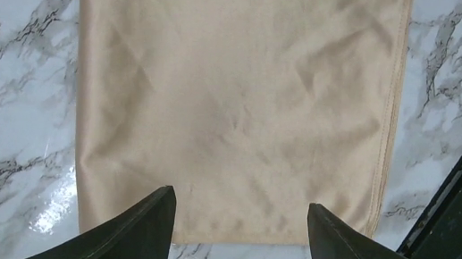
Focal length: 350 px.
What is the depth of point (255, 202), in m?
0.277
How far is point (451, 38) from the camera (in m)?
0.300
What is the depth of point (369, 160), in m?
0.297
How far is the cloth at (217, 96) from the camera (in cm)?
27.0
